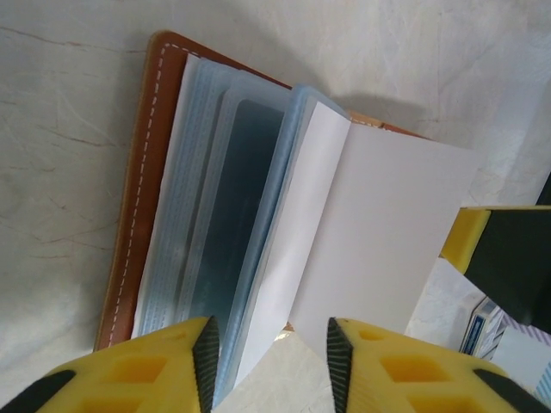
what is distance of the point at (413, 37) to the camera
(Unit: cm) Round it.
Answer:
Its depth is about 16 centimetres.
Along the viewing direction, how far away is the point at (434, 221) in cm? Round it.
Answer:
About 11 centimetres from the camera.
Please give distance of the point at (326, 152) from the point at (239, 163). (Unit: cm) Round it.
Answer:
I'd say 3 centimetres.
